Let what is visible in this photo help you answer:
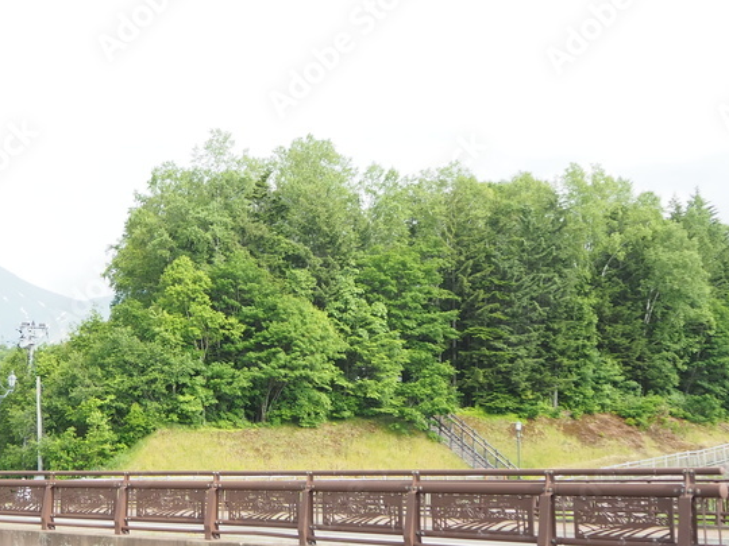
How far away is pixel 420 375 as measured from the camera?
46.7m

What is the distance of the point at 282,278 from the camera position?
149 ft

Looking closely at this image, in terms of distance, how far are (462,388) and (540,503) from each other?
143 feet

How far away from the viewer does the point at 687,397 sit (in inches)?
2304

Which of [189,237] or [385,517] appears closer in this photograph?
[385,517]

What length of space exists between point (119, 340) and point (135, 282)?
9.52m

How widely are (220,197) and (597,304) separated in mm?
25320

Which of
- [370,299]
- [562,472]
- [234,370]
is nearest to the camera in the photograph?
[562,472]

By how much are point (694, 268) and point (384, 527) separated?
5342 centimetres

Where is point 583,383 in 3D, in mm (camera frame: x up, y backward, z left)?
(-6613, -54194, -12834)

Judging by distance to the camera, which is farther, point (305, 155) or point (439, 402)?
point (305, 155)

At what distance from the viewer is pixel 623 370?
57310 millimetres

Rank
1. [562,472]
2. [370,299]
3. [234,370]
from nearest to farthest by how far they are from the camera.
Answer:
1. [562,472]
2. [234,370]
3. [370,299]

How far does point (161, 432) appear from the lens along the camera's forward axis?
36.2m

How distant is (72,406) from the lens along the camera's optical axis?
37040 mm

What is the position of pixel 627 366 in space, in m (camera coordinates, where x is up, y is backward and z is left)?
(-5.91, -57.81, -16.29)

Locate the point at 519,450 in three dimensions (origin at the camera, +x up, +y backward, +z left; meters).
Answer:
(-8.57, -43.30, -7.31)

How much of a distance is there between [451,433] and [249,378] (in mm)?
12065

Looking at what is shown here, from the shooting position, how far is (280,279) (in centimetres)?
4483

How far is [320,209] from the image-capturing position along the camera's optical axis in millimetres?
47872

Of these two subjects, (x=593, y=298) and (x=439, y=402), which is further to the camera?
(x=593, y=298)

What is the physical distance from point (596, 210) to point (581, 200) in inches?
83.3

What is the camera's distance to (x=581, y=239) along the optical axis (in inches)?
2413
